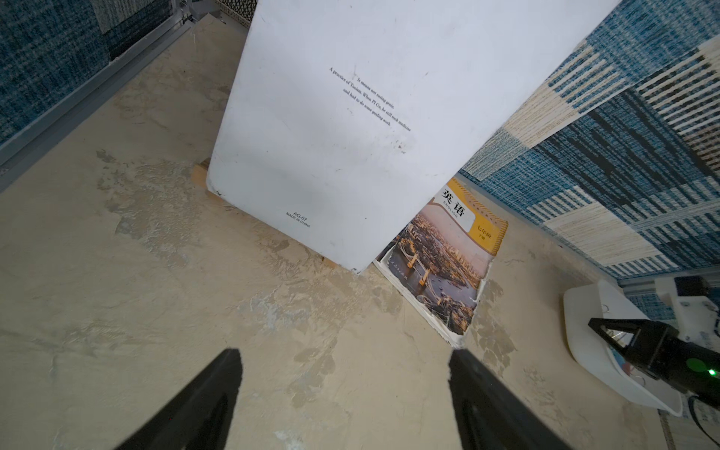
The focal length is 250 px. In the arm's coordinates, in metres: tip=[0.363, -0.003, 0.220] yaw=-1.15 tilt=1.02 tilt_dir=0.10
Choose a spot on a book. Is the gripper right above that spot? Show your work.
Book: pixel (436, 261)
Going straight down, the gripper lands at: (257, 359)
Gap right in the picture ≈ 0.243 m
Gap up in the picture ≈ 0.124 m
Picture right, in the arm's axes = (cos(yaw), sin(yaw)) = (cos(-1.15), sin(-1.15)) = (0.408, -0.913)
Picture up, in the arm's axes = (-sin(yaw), cos(yaw)) = (0.913, 0.408)
Move = gap right × picture right + gap up × picture up = 0.243 × (0.408, -0.913) + 0.124 × (0.913, 0.408) = (0.212, -0.171) m
Target = tip + move = (0.363, -0.003) + (0.212, -0.171) = (0.575, -0.174) m
Length of the move = √(0.212² + (-0.171)²) = 0.272 m
Lined up (within 0.02 m)? 0.272 ≥ 0.02, so no
